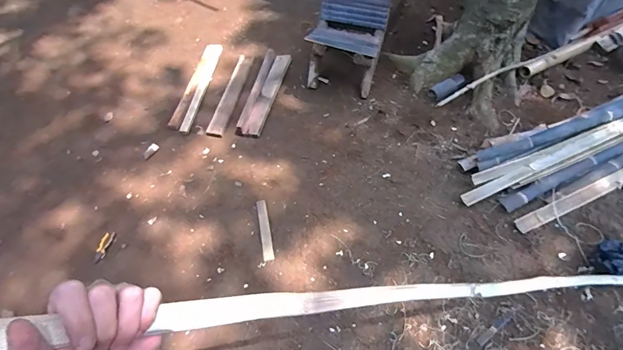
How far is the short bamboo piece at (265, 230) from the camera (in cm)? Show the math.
Edge pixels: (261, 199), (269, 261)
Real span ≈ 30.2 cm
Apparent span = √((269 − 261)² + (261 − 199)²) = 63 px
Focal length ≈ 360 px
Distance from the camera = focal length × real span ÷ apparent span = 360 × 30.2 ÷ 63 = 172.6 cm
